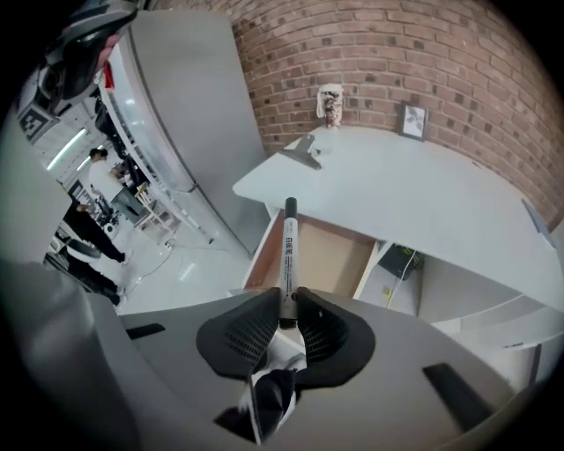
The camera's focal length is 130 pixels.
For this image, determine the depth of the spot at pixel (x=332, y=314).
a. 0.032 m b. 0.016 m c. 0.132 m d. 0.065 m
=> d. 0.065 m
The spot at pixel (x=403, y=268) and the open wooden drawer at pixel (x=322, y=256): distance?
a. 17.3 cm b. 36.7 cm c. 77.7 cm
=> c. 77.7 cm
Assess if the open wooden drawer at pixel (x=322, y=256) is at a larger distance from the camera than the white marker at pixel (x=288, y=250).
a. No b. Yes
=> b. Yes
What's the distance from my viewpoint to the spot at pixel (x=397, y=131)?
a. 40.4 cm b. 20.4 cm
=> a. 40.4 cm
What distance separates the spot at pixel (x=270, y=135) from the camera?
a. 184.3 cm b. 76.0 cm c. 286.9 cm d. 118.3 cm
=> b. 76.0 cm
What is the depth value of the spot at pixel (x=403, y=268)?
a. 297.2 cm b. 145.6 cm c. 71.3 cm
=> c. 71.3 cm
